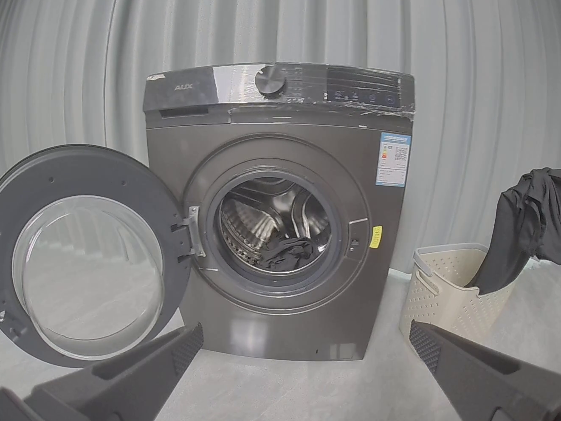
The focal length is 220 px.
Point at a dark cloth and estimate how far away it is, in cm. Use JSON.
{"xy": [283, 255], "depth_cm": 67.1}
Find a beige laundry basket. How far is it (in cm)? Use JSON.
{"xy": [439, 300], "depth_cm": 56.7}
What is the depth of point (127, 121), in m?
0.868
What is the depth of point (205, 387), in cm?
53.5
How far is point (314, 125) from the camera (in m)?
0.416
